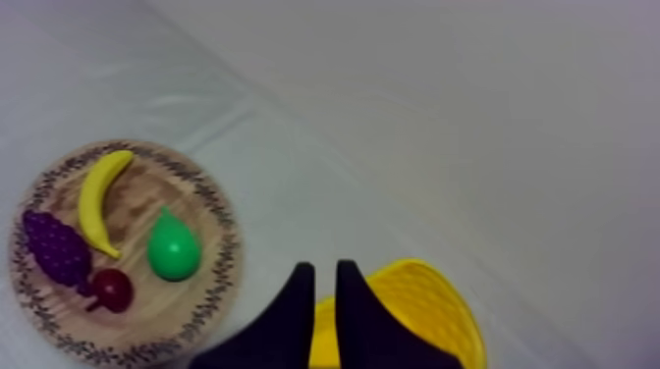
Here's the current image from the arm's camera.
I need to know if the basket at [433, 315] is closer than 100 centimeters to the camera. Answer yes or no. yes
